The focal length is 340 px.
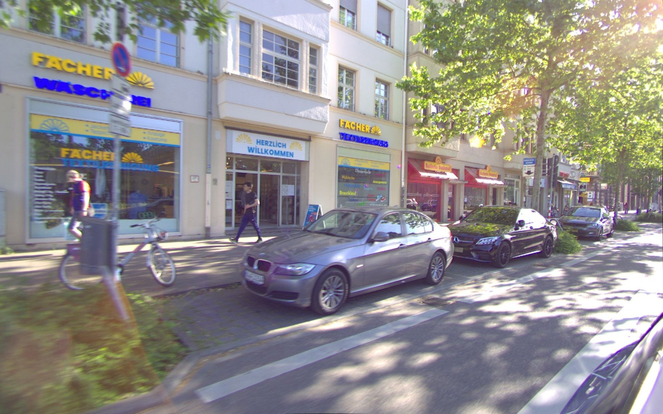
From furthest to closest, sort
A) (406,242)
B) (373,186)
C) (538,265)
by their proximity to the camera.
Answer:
(373,186) → (538,265) → (406,242)

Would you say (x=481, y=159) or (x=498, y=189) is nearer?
(x=481, y=159)

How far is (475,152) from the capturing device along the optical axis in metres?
21.8

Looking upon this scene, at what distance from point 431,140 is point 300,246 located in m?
11.8

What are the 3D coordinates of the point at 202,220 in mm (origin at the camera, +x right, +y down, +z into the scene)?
(-3942, 524, 10831)

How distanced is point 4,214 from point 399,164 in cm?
1444

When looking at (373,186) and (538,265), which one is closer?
(538,265)

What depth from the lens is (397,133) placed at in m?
16.9

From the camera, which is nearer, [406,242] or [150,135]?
[406,242]

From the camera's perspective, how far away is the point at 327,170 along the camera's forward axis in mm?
14055

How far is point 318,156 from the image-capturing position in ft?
45.1

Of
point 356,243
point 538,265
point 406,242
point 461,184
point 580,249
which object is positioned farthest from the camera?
point 461,184

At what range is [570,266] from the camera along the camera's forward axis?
8.50 meters

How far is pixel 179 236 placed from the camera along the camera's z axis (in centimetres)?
1033

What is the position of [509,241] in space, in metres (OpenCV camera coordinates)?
(4.45, 0.89, 8.34)

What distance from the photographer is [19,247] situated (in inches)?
315

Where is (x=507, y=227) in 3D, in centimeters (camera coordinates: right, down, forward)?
(446, 59, 849)

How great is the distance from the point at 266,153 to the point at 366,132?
5267 millimetres

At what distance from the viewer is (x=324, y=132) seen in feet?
45.5

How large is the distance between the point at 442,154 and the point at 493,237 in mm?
11584

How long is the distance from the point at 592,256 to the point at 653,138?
18056 mm

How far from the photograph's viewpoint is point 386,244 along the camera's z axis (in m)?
5.39

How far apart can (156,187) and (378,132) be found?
11.5 meters
